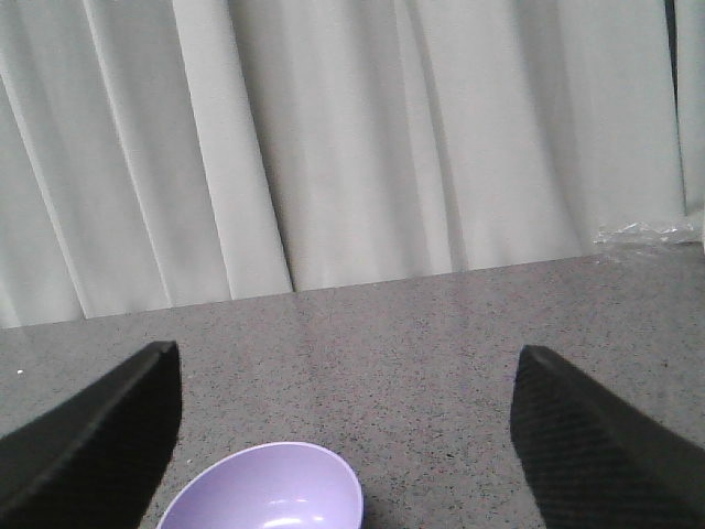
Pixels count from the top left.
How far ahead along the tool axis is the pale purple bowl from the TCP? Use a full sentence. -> Along the tool axis, the pale purple bowl sits beyond the tool tip by 21.3 cm.
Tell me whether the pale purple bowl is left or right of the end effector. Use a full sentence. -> Horizontally, the pale purple bowl is offset from the gripper to the left.
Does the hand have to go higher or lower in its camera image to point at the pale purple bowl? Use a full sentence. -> In the camera picture, the jaws need to travel toward the pale purple bowl by going down.
